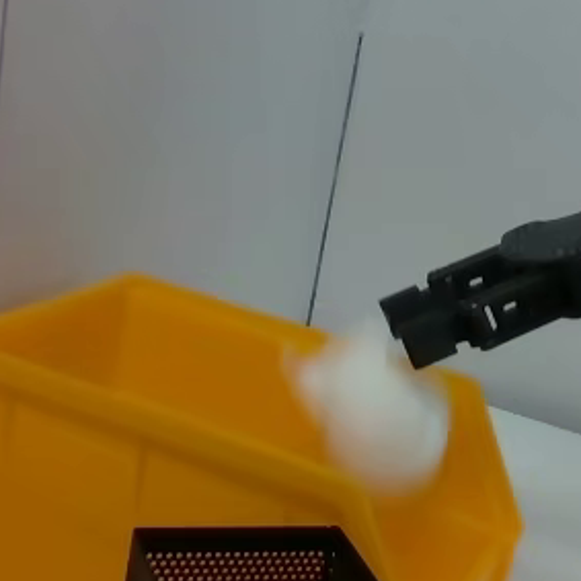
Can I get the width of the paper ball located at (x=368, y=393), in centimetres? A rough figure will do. 5 cm
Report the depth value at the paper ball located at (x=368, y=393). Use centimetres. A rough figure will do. 53 cm
